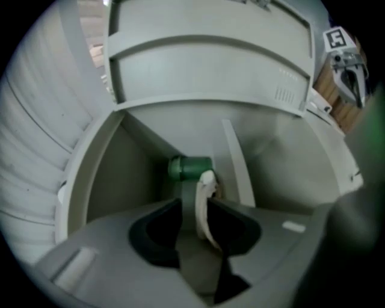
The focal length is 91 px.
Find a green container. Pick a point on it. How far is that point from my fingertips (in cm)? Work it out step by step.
Where the fingertips would meet: pixel (199, 195), depth: about 11.0 cm
Green container: pixel (188, 167), depth: about 29.2 cm
Ahead = object depth - fingertip depth = 29.2 - 11.0 = 18.2 cm
Right of the fingertips: about -2.2 cm
Down from the fingertips: about -0.9 cm
Straight-line distance = sqrt(ahead^2 + right^2 + down^2) = sqrt(18.2^2 + (-2.2)^2 + (-0.9)^2) = 18.4 cm
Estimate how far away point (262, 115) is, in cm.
17.5
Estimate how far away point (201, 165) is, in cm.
29.4
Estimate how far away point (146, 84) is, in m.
0.126
